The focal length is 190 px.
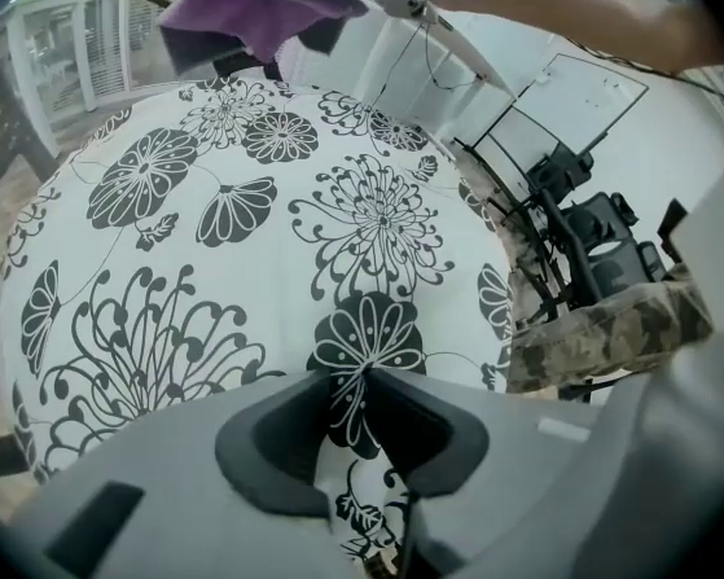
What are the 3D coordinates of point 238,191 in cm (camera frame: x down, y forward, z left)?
(-6.5, 10.6, 8.1)

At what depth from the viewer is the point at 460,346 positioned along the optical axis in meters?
0.119

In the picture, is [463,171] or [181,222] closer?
[181,222]

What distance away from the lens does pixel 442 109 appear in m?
1.265

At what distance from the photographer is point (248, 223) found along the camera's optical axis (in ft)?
0.338

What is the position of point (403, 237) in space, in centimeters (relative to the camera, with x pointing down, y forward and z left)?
(-3.7, 13.6, -3.0)

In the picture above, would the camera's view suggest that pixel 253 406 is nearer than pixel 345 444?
Yes

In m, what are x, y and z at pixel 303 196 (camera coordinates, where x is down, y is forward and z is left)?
(-0.065, 0.124, 0.040)

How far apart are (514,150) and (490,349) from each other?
251.7cm

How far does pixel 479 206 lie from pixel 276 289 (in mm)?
183

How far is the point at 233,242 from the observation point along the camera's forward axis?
96mm

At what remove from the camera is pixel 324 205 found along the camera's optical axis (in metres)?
0.127

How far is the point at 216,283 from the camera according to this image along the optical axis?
87 mm

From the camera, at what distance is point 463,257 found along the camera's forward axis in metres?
0.141

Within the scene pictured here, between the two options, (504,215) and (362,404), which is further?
(504,215)

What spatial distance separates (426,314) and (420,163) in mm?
148

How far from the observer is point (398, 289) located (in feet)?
0.400

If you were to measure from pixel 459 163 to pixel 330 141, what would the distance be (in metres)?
1.905

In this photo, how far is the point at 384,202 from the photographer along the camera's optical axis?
14.3 cm

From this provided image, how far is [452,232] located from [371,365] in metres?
0.119

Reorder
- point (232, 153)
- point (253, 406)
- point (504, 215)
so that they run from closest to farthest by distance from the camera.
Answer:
point (253, 406)
point (232, 153)
point (504, 215)

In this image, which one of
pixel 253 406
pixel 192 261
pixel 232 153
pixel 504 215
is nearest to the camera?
pixel 253 406

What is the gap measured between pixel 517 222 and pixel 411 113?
1366 millimetres
